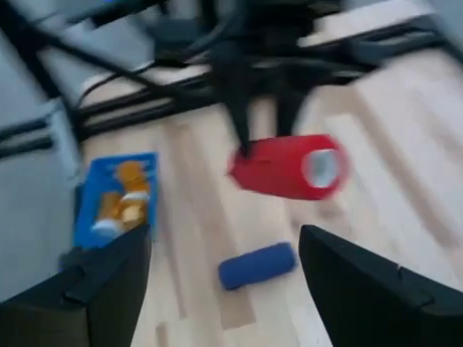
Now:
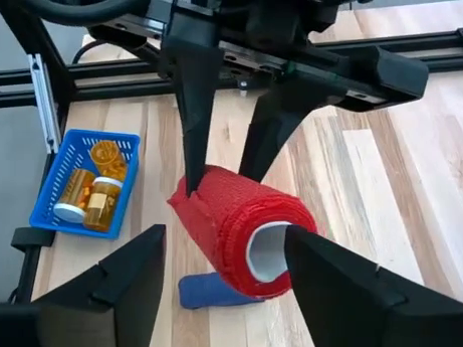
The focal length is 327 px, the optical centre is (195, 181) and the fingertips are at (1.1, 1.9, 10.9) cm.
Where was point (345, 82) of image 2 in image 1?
[332, 66]
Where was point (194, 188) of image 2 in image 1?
[247, 156]
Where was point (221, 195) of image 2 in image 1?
[273, 148]
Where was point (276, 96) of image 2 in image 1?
[288, 83]
